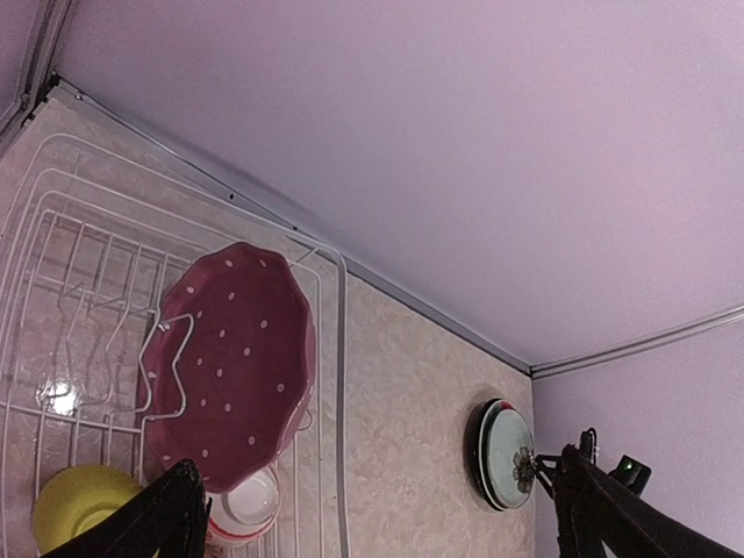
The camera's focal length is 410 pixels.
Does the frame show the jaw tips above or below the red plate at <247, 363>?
Below.
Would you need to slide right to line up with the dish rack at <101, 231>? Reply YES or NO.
NO.
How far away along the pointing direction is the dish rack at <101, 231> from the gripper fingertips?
10.1 inches.
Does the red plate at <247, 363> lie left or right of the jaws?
Left.
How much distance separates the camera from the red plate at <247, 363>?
11.3 inches.
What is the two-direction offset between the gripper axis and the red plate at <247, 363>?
3.6 inches to the left; 3.7 inches down.
